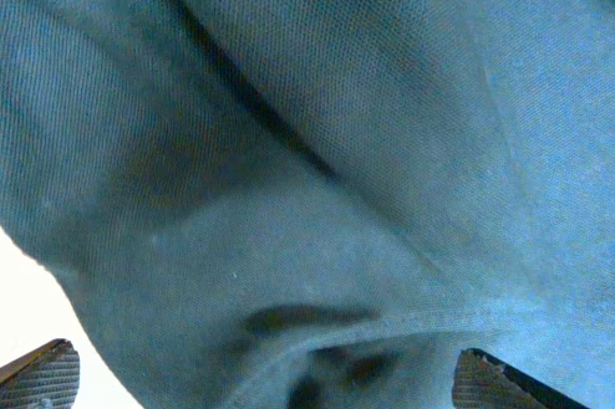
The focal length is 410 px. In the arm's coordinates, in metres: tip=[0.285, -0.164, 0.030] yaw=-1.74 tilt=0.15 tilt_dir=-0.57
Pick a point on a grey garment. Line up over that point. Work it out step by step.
Grey garment: at (326, 188)
Spot straight below the gripper: (259, 288)
Gap right in the image: about 0.021 m
Gap up in the image: about 0.033 m
Image right, in the arm's axes = (cos(yaw), sin(yaw)) = (cos(-1.74), sin(-1.74)) = (-0.168, -0.986)
Image up, in the arm's axes = (-sin(yaw), cos(yaw)) = (0.986, -0.168)
Move = gap right * image right + gap up * image up = 0.021 * (-0.168, -0.986) + 0.033 * (0.986, -0.168) = (0.029, -0.026) m
Goal = tip + move = (0.285, -0.164) + (0.029, -0.026) = (0.314, -0.190) m
Distance to move = sqrt(0.029^2 + (-0.026)^2) = 0.039 m
Lined up already (within 0.02 m)? 0.039 >= 0.02, so no
